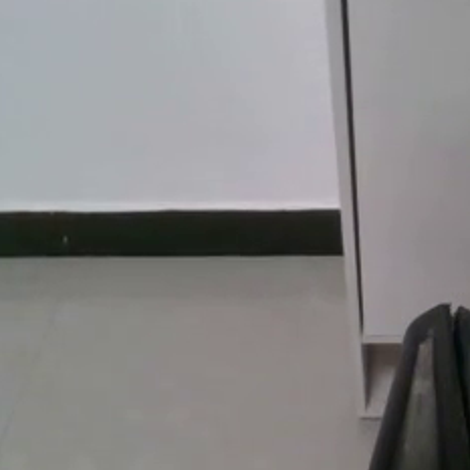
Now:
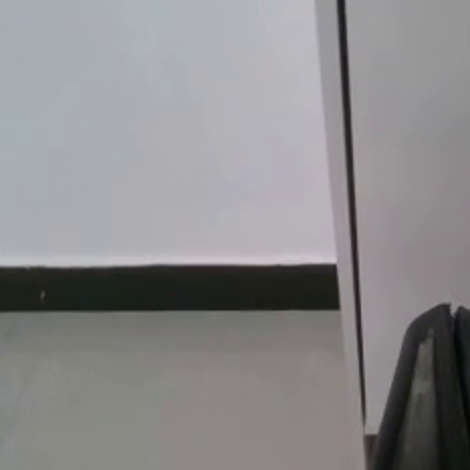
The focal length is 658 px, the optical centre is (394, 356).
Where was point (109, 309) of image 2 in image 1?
[126, 253]
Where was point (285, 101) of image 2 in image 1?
[290, 51]
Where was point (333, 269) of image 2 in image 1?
[337, 217]
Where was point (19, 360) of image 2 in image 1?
[43, 298]
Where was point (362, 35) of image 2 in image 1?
out of view
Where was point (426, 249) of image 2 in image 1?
[415, 149]
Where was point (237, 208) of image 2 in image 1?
[245, 154]
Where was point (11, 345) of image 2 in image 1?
[35, 286]
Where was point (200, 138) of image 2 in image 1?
[213, 85]
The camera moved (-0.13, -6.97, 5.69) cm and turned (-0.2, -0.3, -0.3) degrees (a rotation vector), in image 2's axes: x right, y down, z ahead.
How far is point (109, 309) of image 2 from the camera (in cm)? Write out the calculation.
In image 1: (126, 253)
Lens distortion: small
Without the rotation = (126, 253) rotated by (0.2, 0.3, 0.3) degrees = (130, 249)
Disparity in y = 249 − 309 = -60 px
Pixels from centre = 249 − 356 = -107 px
Depth = (focal length × move down − pixels from centre × move ahead) ÷ disparity = (658 × (-6.97) − (-107) × 5.69) ÷ (-60) = (-4586.26 − (-608.83)) ÷ (-60) = -3977.43 ÷ (-60) = 66.3 cm
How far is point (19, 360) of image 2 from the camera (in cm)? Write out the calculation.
In image 1: (43, 298)
Lens distortion: small
Without the rotation = (43, 298) rotated by (0.2, 0.3, 0.3) degrees = (48, 294)
Disparity in y = 294 − 360 = -66 px
Pixels from centre = 294 − 356 = -62 px
Depth = (focal length × move down − pixels from centre × move ahead) ÷ disparity = (658 × (-6.97) − (-62) × 5.69) ÷ (-66) = (-4586.26 − (-352.78)) ÷ (-66) = -4233.48 ÷ (-66) = 64.1 cm
